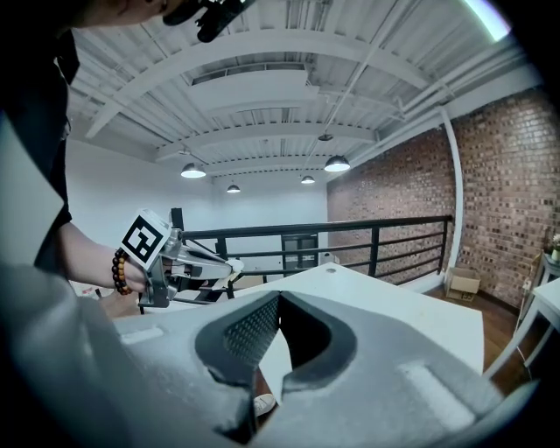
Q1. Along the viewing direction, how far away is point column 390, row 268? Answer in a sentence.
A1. Looking through the camera, point column 390, row 268 is about 248 cm away.

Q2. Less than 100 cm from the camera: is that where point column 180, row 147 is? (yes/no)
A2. No

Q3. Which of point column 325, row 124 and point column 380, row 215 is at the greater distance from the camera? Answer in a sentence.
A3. Ranking point column 325, row 124 and point column 380, row 215 by depth, the farther comes out as point column 380, row 215.

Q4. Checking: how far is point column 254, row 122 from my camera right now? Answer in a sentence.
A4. The estimated depth of point column 254, row 122 from the camera is 232 cm.

